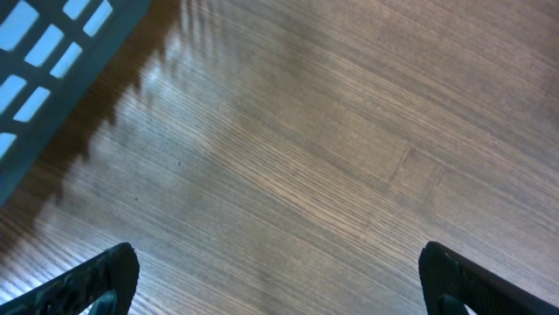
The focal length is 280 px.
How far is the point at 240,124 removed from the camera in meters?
0.248

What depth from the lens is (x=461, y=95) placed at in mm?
264

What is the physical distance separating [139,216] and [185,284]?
0.068 meters

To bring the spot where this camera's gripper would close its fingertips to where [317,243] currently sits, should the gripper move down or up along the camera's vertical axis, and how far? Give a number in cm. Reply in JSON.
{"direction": "down", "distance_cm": 3.8}

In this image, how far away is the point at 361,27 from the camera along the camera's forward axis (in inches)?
10.52

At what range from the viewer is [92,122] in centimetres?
24.1

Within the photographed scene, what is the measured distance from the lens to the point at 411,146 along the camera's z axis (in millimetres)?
255

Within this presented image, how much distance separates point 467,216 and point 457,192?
0.022m

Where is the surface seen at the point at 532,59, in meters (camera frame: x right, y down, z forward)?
(0.246, -0.096, 0.274)

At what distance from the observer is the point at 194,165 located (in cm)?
24.1

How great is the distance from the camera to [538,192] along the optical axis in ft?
0.842

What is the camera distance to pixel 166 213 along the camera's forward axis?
0.235 meters

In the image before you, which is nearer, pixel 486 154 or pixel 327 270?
pixel 327 270

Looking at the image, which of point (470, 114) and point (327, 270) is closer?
point (327, 270)

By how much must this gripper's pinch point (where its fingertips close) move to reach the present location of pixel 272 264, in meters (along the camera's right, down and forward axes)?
(-0.005, 0.054, 0.140)

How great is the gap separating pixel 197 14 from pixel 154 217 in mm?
185

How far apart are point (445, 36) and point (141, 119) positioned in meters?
0.293

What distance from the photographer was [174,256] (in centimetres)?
23.1

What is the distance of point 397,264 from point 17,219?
316mm

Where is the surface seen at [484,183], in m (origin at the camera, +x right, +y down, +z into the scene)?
(0.185, 0.023, 0.255)

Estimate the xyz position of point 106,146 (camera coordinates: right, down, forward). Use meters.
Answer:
(-0.148, -0.010, 0.239)

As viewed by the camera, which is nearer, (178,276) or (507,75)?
(178,276)

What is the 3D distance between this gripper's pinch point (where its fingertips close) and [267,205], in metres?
0.146

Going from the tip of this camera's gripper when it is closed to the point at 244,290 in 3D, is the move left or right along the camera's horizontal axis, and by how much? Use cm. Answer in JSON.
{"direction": "left", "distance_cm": 2.8}

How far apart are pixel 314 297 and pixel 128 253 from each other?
7.20 inches
